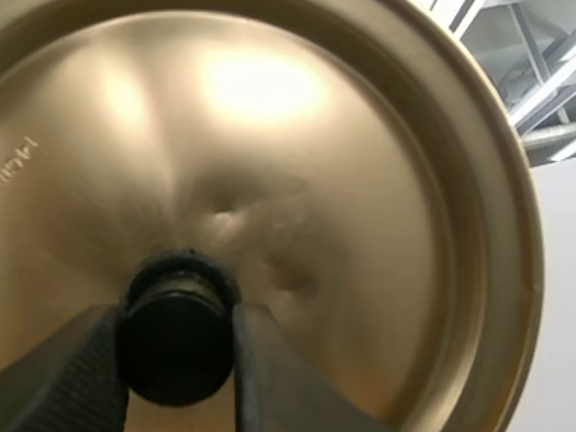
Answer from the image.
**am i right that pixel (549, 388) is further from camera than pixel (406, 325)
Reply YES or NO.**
YES

